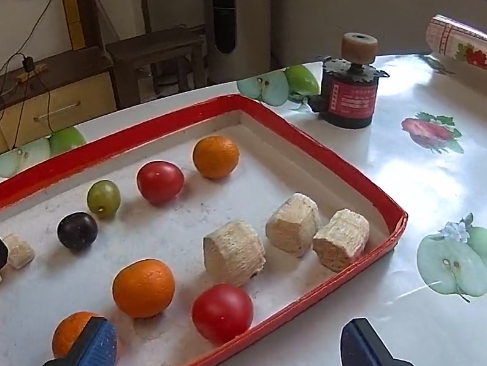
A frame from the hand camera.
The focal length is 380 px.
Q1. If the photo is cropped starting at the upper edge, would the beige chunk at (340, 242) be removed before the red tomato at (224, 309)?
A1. Yes.

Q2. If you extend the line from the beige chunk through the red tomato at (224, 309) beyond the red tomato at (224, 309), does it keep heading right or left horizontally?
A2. Left.

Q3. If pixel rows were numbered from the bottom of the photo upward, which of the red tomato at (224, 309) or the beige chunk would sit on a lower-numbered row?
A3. The red tomato.

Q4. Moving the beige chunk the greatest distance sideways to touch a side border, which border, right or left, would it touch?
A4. Left.

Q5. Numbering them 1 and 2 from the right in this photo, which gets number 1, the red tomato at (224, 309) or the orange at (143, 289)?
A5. The red tomato.

